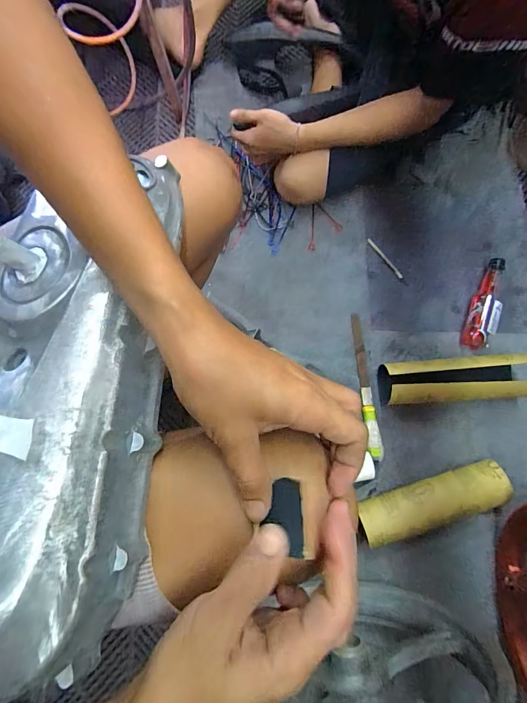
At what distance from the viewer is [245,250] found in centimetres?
81.7

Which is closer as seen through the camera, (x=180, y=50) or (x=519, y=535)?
(x=519, y=535)

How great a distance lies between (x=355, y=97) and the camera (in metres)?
0.708

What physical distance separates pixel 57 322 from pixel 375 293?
68.5cm

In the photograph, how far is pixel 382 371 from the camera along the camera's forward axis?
700mm

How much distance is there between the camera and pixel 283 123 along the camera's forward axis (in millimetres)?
660

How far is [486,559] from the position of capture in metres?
0.680

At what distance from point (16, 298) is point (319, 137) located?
0.629 metres

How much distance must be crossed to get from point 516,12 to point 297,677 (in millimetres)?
813

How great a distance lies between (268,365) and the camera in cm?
20.4

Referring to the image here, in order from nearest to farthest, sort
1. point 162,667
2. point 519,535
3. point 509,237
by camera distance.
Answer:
point 162,667
point 519,535
point 509,237

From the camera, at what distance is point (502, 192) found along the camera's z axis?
827mm

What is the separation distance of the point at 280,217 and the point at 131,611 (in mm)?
773

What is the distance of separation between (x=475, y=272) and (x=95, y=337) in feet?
2.689

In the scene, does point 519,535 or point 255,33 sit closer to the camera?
point 519,535

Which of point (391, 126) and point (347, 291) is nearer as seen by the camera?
point (391, 126)

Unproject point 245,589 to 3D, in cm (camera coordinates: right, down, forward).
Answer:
(-0.9, 12.3, 18.8)

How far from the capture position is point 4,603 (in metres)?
0.191

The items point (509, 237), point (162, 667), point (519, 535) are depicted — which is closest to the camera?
point (162, 667)

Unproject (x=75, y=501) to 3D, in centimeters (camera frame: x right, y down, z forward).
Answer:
(-10.9, 8.7, 21.1)

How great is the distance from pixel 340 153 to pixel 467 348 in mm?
516

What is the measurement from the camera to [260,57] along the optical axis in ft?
2.962

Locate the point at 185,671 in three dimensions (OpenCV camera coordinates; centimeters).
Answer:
(-3.9, 15.9, 18.2)
